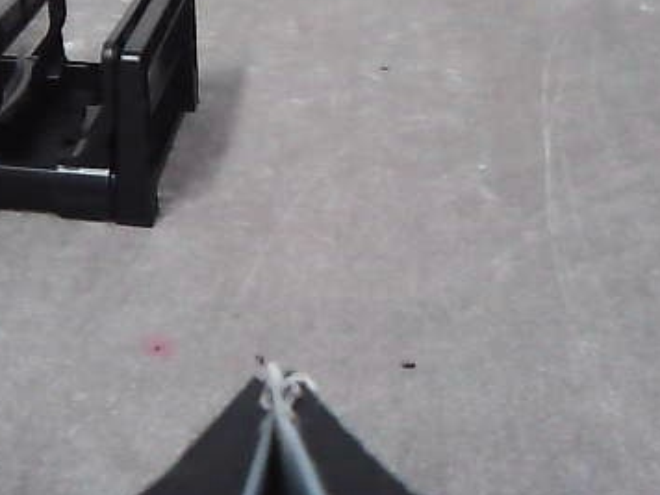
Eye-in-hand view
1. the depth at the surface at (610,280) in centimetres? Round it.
34 centimetres
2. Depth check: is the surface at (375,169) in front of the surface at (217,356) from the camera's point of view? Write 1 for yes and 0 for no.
0
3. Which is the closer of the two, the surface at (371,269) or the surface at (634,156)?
the surface at (371,269)
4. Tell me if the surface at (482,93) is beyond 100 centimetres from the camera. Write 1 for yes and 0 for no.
0
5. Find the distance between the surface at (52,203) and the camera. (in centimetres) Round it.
35 centimetres
